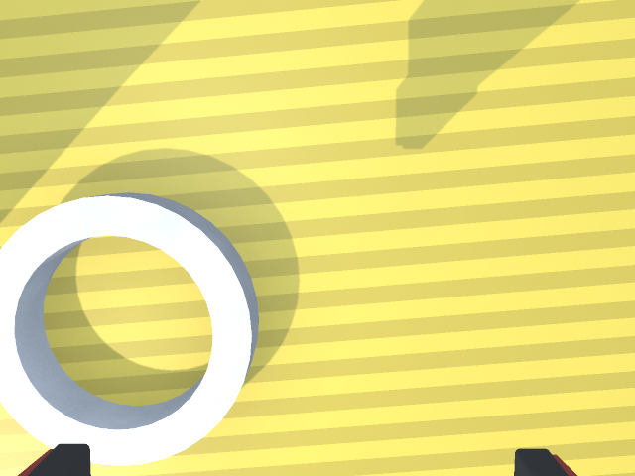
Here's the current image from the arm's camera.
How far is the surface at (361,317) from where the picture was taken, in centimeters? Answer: approximately 25.8 cm
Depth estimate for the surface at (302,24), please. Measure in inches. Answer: approximately 9.6 in
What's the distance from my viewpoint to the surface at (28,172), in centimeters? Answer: approximately 25.3 cm
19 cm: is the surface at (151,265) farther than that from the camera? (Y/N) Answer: Y
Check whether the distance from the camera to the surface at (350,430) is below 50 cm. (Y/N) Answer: Y
